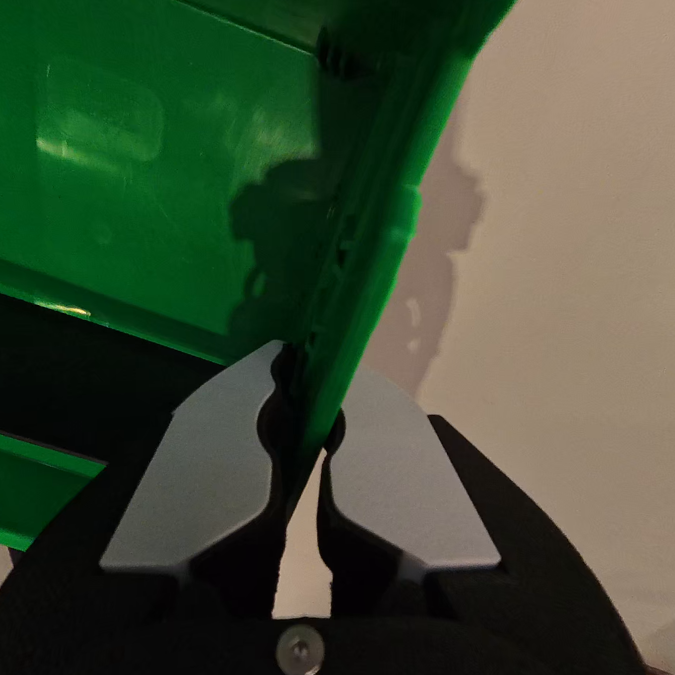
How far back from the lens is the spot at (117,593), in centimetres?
About 5 cm.
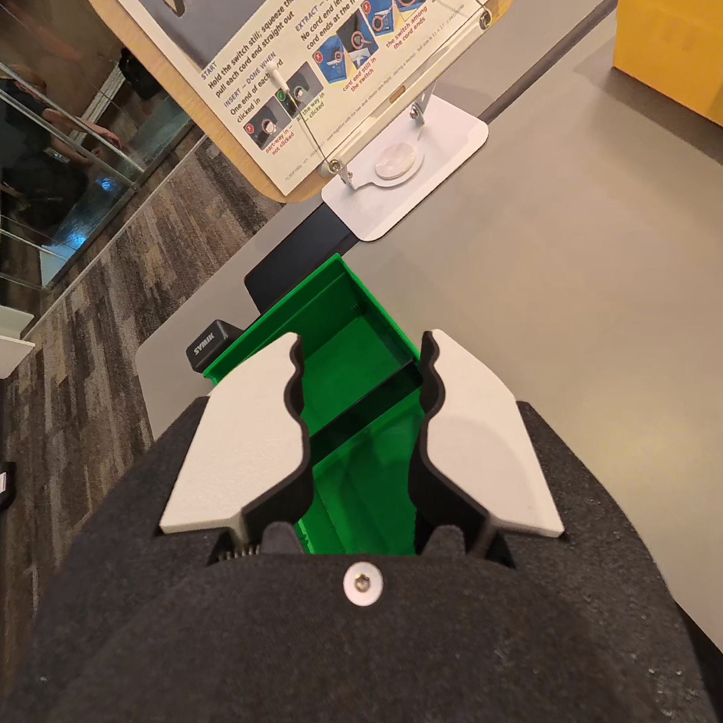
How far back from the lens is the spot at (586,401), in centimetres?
About 30 cm.
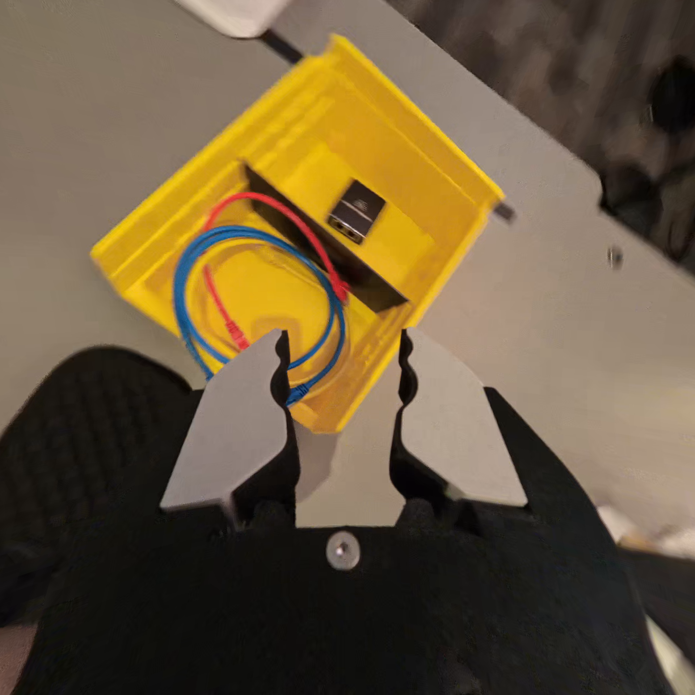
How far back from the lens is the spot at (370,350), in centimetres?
About 28 cm.
